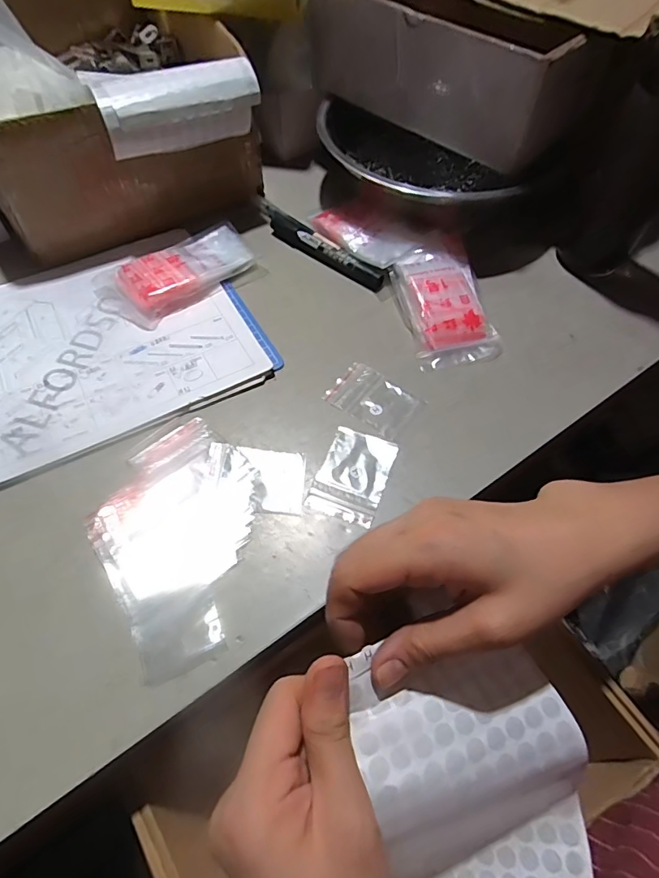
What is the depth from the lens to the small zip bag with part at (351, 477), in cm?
33.7
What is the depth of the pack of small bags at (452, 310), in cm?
41.5
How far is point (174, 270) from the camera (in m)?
0.418
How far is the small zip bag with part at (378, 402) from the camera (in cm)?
37.7
